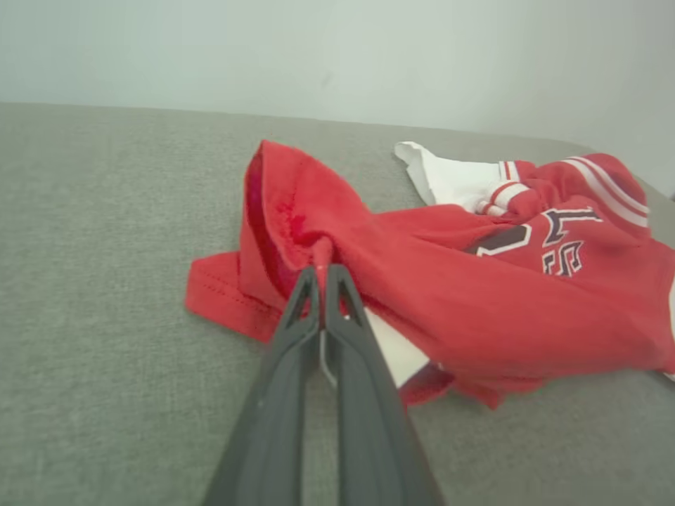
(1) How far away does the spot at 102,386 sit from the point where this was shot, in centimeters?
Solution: Roughly 12.5 centimeters.
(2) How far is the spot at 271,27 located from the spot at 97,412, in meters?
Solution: Roughly 0.479 meters.
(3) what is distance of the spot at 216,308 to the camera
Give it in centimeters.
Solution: Roughly 15.4 centimeters.
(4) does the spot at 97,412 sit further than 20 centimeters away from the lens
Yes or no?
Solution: No.
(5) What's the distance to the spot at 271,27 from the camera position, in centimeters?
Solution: Roughly 44.1 centimeters.
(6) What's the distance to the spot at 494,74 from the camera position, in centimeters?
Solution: Roughly 59.4 centimeters.
